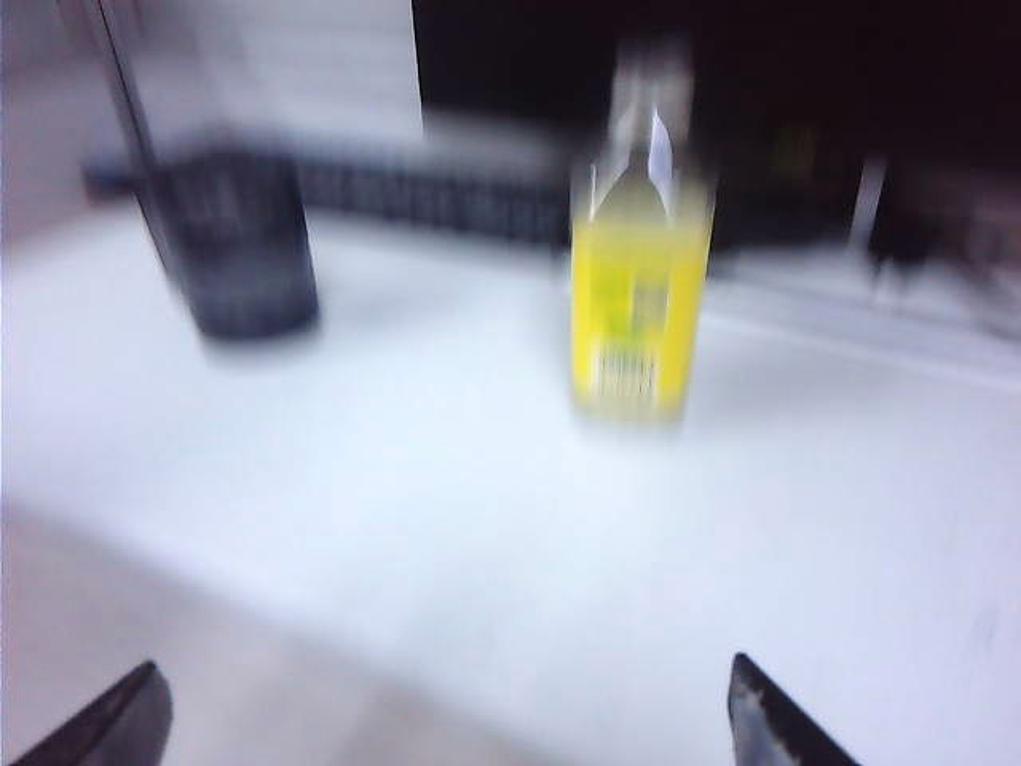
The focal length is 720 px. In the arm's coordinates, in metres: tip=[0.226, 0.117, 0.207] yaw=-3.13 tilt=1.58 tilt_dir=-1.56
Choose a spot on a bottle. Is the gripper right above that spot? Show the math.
Bottle: pixel (643, 198)
Going straight down, the gripper lands: below the picture
Error right in the picture ≈ 0.055 m
Error up in the picture ≈ 0.220 m
Picture right, in the arm's axes = (cos(yaw), sin(yaw)) = (cos(-3.13), sin(-3.13)) = (-1.000, -0.012)
Picture up, in the arm's axes = (-sin(yaw), cos(yaw)) = (0.012, -1.000)
Move = error right × picture right + error up × picture up = 0.055 × (-1.000, -0.012) + 0.220 × (0.012, -1.000) = (-0.052, -0.221) m
New position = tip + move = (0.226, 0.117) + (-0.052, -0.221) = (0.174, -0.104) m
Length of the move = √((-0.052)² + (-0.221)²) = 0.227 m
Lined up (within 0.02 m)? 0.227 ≥ 0.02, so no
